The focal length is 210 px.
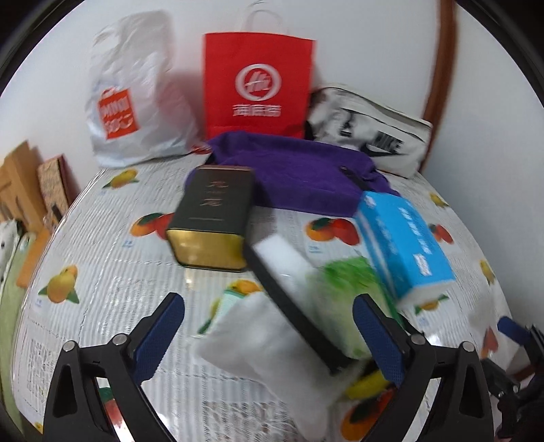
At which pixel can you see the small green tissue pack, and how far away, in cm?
(343, 299), 13.5 cm

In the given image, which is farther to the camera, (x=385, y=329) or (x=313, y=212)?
(x=313, y=212)

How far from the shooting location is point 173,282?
20.6 centimetres

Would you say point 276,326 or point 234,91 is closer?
point 276,326

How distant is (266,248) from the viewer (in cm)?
18.6

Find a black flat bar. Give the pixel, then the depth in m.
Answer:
(292, 306), 0.149 m

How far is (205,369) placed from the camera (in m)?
0.15

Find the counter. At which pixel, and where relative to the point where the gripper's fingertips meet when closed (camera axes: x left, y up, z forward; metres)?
[112,272], offset (0.189, -0.009, 0.069)

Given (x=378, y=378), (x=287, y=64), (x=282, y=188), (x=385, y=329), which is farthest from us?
(x=287, y=64)

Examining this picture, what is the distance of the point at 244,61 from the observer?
0.997ft

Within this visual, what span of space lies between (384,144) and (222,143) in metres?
0.37

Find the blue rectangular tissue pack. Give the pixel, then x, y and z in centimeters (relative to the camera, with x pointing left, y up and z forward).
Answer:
(404, 245), at (-15.3, -1.0, 20.0)

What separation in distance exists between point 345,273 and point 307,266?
0.04 meters

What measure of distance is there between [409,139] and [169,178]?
0.56 m

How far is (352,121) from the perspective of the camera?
0.39 meters

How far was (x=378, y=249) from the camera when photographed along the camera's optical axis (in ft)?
0.78

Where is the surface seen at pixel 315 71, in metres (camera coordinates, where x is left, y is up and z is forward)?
(-0.124, 0.441, 0.419)

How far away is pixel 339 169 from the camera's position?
0.41 metres

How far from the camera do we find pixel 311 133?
1.582ft

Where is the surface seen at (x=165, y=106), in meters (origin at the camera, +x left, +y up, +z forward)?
(0.191, 0.238, 0.296)

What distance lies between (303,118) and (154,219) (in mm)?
374
